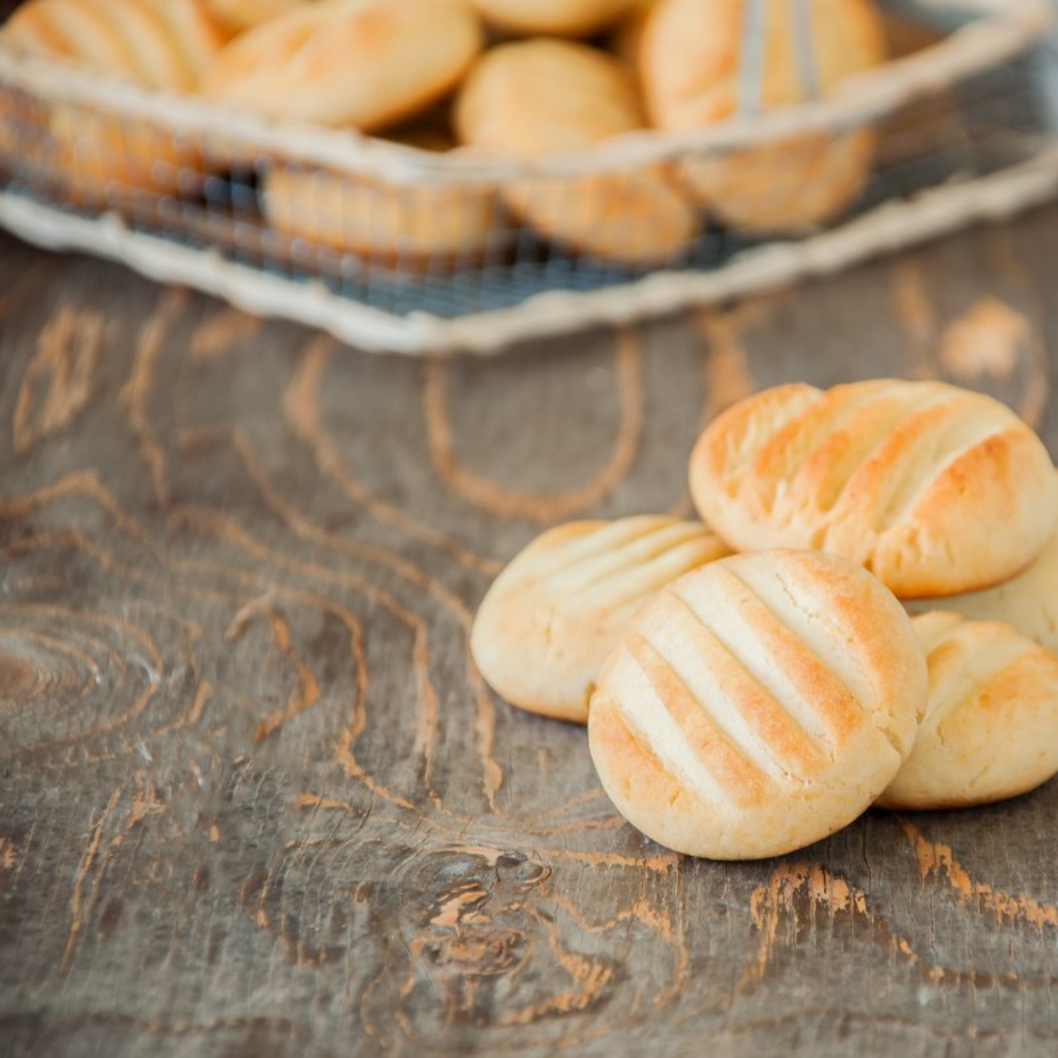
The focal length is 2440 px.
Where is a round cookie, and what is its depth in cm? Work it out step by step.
Pixel: (881, 483)
Endpoints: (693, 456), (1057, 504)
Apparent size = √((1057 - 693)² + (504 - 456)²) = 367 px
Real size ≈ 6.4 cm
Depth = focal length × real size / apparent size = 2440 × 6.4 / 367 = 42.6 cm
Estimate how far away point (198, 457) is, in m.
0.538
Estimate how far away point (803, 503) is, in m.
0.423
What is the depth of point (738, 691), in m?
0.387
